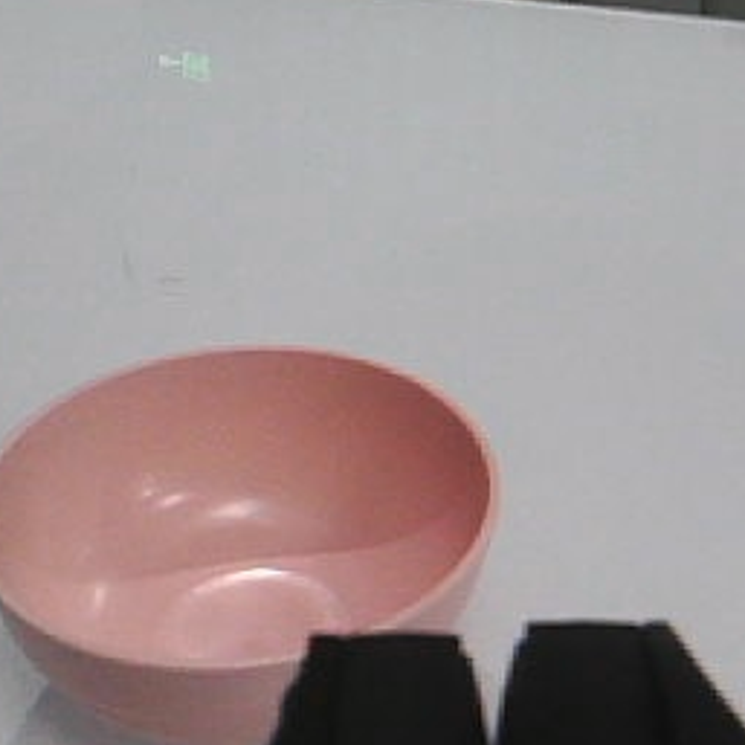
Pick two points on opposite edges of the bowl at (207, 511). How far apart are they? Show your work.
Physical size ≈ 13.3 cm
Opposite edges: (28, 651), (443, 398)
Size in pixels = √((443 − 28)² + (651 − 398)²) = 486 px
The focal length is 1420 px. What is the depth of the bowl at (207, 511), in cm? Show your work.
Distance from the camera = focal length × physical size / size in pixels = 1420 × 13.3 / 486 = 38.9 cm
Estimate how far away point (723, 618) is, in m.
0.414
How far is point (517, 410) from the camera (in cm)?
50.3
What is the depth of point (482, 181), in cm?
66.4
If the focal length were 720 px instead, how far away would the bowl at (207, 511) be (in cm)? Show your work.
Distance from the camera = focal length × physical size / size in pixels = 720 × 13.3 / 486 = 19.7 cm
